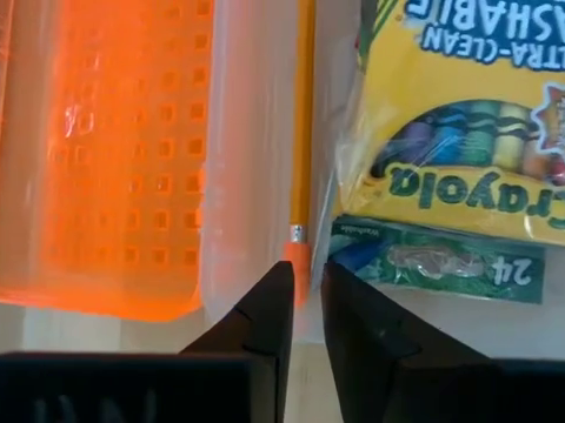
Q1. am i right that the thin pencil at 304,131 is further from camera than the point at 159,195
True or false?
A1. False.

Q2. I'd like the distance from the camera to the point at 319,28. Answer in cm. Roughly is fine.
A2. 16 centimetres.

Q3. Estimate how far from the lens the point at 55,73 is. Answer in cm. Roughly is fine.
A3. It's roughly 21 centimetres from the lens.

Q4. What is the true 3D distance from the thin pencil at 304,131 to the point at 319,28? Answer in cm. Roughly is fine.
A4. Just about 4 centimetres.

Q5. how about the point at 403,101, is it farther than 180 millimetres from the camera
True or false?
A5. False.

